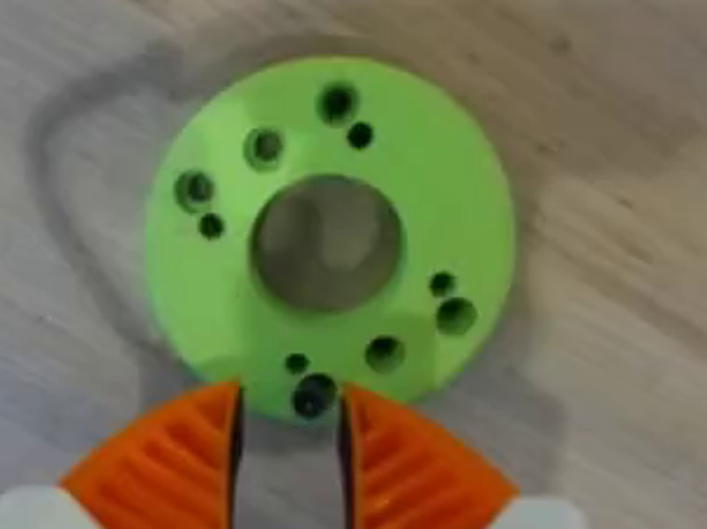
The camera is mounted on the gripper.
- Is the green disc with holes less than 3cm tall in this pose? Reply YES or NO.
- YES
